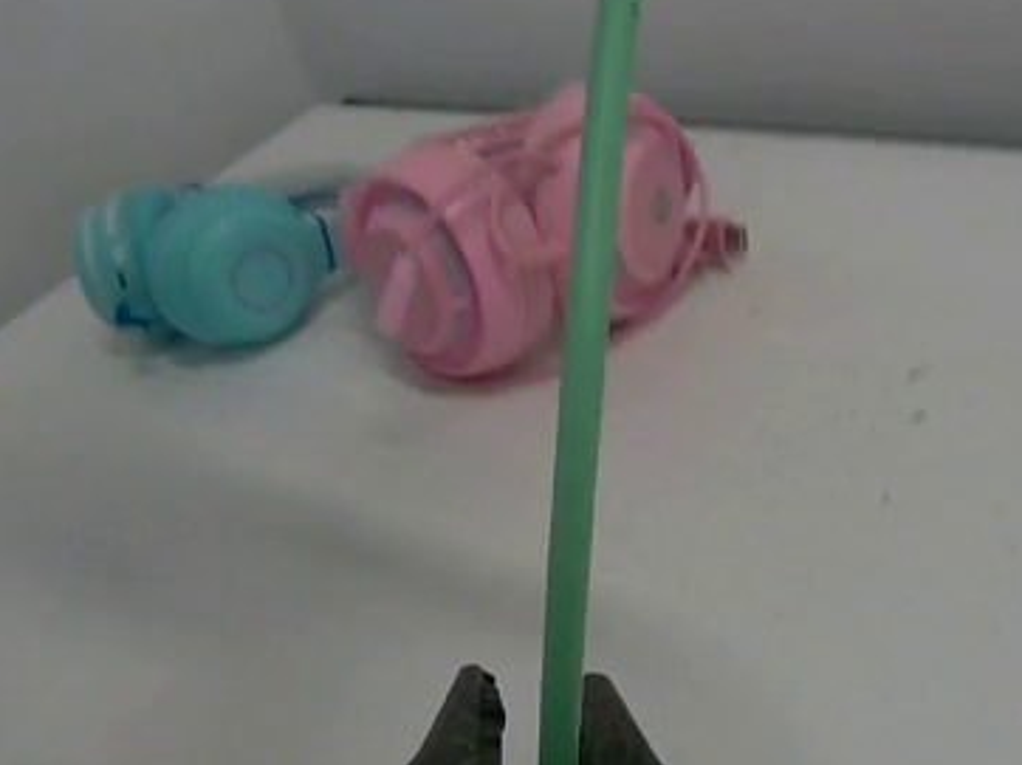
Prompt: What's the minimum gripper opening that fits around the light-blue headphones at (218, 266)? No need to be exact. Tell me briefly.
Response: I'd say 3 inches.

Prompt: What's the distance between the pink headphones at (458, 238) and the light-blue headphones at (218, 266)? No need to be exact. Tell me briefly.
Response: Somewhere around 6 inches.

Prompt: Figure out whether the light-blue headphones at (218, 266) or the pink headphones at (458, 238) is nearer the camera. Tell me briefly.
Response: The pink headphones is closer to the camera.

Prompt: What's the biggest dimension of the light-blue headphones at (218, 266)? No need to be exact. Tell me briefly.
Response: Probably 5 inches.

